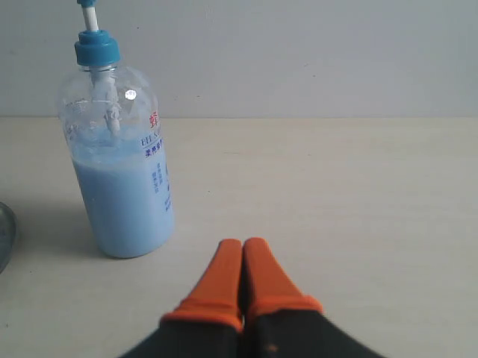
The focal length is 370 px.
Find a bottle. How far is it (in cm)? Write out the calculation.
Location: (123, 179)
Edge pixels: (66, 140), (157, 114)
Size in pixels = sqrt((157 - 66)**2 + (140 - 114)**2) = 95 px
Actual size ~ 8.2 cm
Depth = focal length * actual size / size in pixels = 370 * 8.2 / 95 = 31.9 cm
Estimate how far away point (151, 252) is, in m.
0.391
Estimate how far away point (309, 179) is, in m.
0.502
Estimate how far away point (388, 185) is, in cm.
48.6
